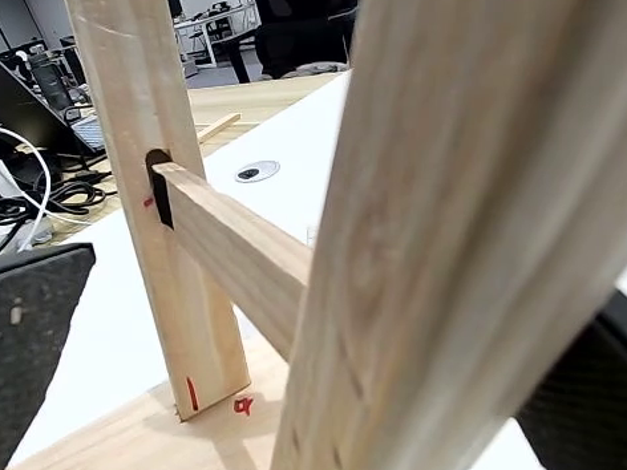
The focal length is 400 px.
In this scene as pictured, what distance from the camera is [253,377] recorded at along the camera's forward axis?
20.9cm

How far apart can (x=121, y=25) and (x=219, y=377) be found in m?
0.155

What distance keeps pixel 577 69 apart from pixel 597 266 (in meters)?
0.027

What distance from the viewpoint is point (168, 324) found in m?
0.163

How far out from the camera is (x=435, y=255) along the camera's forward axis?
0.172 feet

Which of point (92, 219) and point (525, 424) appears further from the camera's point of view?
point (92, 219)

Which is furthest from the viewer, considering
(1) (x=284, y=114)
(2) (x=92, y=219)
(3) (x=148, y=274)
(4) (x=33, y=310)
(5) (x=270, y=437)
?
(1) (x=284, y=114)

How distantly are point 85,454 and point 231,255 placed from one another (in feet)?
0.657

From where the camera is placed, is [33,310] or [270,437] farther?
[270,437]

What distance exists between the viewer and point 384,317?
2.24 inches

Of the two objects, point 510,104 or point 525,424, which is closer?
point 510,104

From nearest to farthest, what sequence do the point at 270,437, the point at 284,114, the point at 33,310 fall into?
the point at 33,310 → the point at 270,437 → the point at 284,114

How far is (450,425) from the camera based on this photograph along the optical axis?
58 millimetres

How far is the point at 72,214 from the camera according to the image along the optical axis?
0.520 m

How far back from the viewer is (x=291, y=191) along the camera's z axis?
46.2 cm

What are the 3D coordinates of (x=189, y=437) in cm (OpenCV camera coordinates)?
(-6.8, 11.1, 21.2)

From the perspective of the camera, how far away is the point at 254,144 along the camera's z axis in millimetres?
644

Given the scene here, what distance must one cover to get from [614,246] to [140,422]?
246 millimetres

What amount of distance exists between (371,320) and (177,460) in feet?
0.645

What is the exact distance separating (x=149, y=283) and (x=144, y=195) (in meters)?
0.036

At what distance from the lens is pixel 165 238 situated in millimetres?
148

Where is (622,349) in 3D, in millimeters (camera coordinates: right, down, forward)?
(38, 14, 53)

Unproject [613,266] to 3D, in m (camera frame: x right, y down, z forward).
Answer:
(0.040, 0.004, 0.058)
